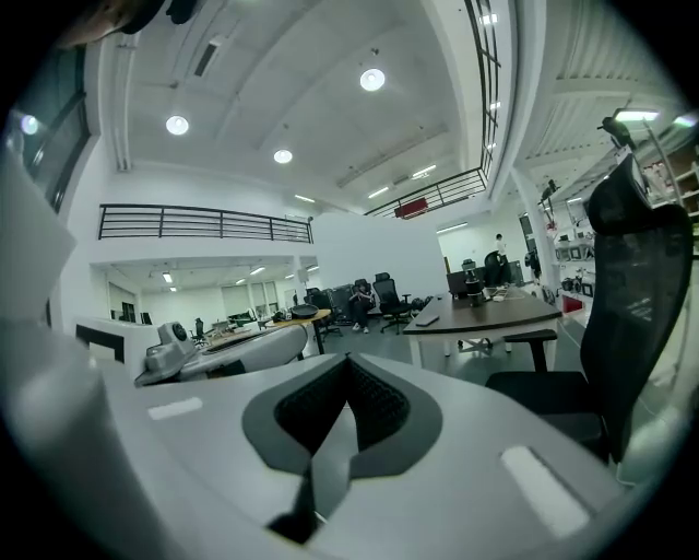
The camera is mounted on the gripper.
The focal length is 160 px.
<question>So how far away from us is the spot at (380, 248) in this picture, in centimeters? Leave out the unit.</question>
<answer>430.7</answer>
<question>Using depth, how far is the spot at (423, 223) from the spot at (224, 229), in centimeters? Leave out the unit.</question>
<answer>511.3</answer>
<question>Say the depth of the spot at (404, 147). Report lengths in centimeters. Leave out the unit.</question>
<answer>546.1</answer>
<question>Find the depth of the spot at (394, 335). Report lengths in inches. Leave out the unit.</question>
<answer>111.5</answer>
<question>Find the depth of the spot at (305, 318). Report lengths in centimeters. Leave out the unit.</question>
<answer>200.9</answer>
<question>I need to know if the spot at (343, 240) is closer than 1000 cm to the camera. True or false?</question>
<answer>true</answer>
